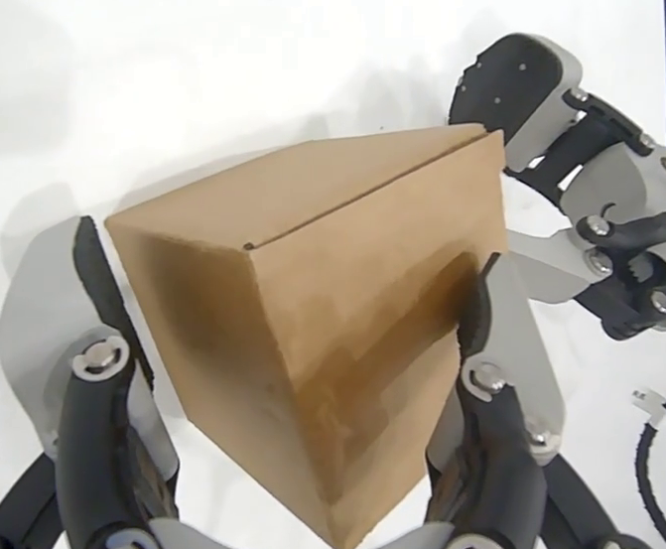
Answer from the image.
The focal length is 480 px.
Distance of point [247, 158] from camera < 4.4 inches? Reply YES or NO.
NO

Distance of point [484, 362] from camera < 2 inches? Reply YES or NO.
NO

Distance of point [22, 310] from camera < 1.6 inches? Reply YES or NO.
NO

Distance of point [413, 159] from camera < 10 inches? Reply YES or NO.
YES

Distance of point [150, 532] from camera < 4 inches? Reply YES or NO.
YES

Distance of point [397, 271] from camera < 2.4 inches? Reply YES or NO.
NO

